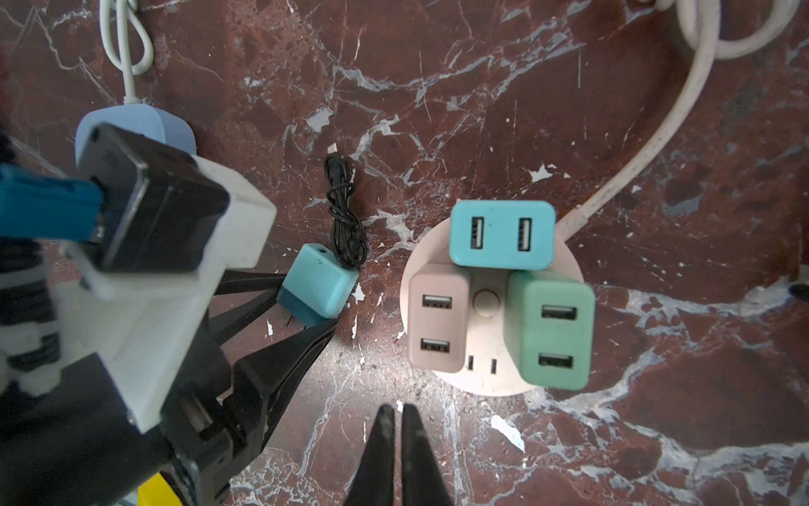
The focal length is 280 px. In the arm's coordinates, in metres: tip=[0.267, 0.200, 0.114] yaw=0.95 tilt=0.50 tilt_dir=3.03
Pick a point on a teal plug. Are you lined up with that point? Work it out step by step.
Teal plug: pixel (501, 234)
Where the gripper would land: (416, 373)
Gap right in the picture ≈ 0.035 m
Gap up in the picture ≈ 0.058 m
Picture right, in the arm's axes = (cos(yaw), sin(yaw)) = (cos(0.95), sin(0.95)) = (0.582, 0.813)
Picture up, in the arm's axes = (-sin(yaw), cos(yaw)) = (-0.813, 0.582)
Move = gap right * picture right + gap up * picture up = 0.035 * (0.582, 0.813) + 0.058 * (-0.813, 0.582) = (-0.027, 0.062) m
Goal = tip + move = (0.267, 0.200) + (-0.027, 0.062) = (0.240, 0.262) m
Length of the move = sqrt((-0.027)^2 + 0.062^2) = 0.068 m
Lined up (within 0.02 m)? 0.068 >= 0.02, so no
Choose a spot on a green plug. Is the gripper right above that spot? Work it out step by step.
Green plug: pixel (554, 330)
Where the gripper would land: (416, 373)
Gap right in the picture ≈ 0.055 m
Gap up in the picture ≈ 0.022 m
Picture right, in the arm's axes = (cos(yaw), sin(yaw)) = (cos(0.95), sin(0.95)) = (0.582, 0.813)
Picture up, in the arm's axes = (-sin(yaw), cos(yaw)) = (-0.813, 0.582)
Move = gap right * picture right + gap up * picture up = 0.055 * (0.582, 0.813) + 0.022 * (-0.813, 0.582) = (0.014, 0.058) m
Goal = tip + move = (0.267, 0.200) + (0.014, 0.058) = (0.281, 0.258) m
Length of the move = sqrt(0.014^2 + 0.058^2) = 0.060 m
Lined up (within 0.02 m)? 0.060 >= 0.02, so no
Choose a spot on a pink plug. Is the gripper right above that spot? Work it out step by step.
Pink plug: pixel (438, 322)
Where the gripper would land: (416, 373)
Gap right in the picture ≈ 0.010 m
Gap up in the picture ≈ 0.023 m
Picture right, in the arm's axes = (cos(yaw), sin(yaw)) = (cos(0.95), sin(0.95)) = (0.582, 0.813)
Picture up, in the arm's axes = (-sin(yaw), cos(yaw)) = (-0.813, 0.582)
Move = gap right * picture right + gap up * picture up = 0.010 * (0.582, 0.813) + 0.023 * (-0.813, 0.582) = (-0.013, 0.022) m
Goal = tip + move = (0.267, 0.200) + (-0.013, 0.022) = (0.254, 0.222) m
Length of the move = sqrt((-0.013)^2 + 0.022^2) = 0.026 m
Lined up (within 0.02 m)? 0.026 >= 0.02, so no
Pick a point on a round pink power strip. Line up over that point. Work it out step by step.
Round pink power strip: pixel (482, 379)
Where the gripper would land: (416, 373)
Gap right in the picture ≈ 0.030 m
Gap up in the picture ≈ -0.019 m
Picture right, in the arm's axes = (cos(yaw), sin(yaw)) = (cos(0.95), sin(0.95)) = (0.582, 0.813)
Picture up, in the arm's axes = (-sin(yaw), cos(yaw)) = (-0.813, 0.582)
Move = gap right * picture right + gap up * picture up = 0.030 * (0.582, 0.813) + (-0.019) * (-0.813, 0.582) = (0.033, 0.013) m
Goal = tip + move = (0.267, 0.200) + (0.033, 0.013) = (0.300, 0.213) m
Length of the move = sqrt(0.033^2 + 0.013^2) = 0.035 m
Lined up before the move (within 0.02 m)? 0.035 >= 0.02, so no
